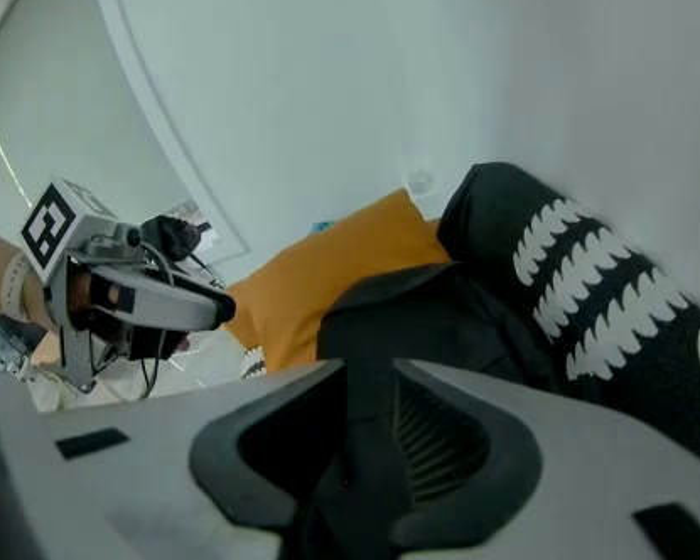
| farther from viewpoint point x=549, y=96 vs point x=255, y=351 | Point x=255, y=351 |
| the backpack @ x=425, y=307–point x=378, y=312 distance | 2.1 inches |
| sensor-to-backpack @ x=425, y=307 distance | 9.9 inches |
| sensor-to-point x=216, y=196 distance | 41.4 inches |
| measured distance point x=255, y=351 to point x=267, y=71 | 35.7 inches |
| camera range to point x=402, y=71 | 25.9 inches |
